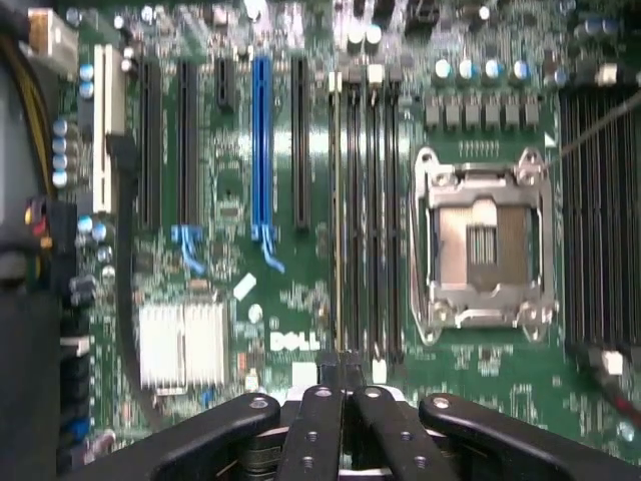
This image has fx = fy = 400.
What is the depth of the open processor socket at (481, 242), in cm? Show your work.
Real size ≈ 8.6 cm
Endpoints: (480, 163), (483, 327)
Size in pixels = sqrt((483 - 480)^2 + (327 - 163)^2) = 164 px
Depth = focal length * real size / size in pixels = 400 * 8.6 / 164 = 21.0 cm
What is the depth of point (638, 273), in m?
0.205
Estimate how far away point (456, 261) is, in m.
0.208
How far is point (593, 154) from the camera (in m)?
0.208
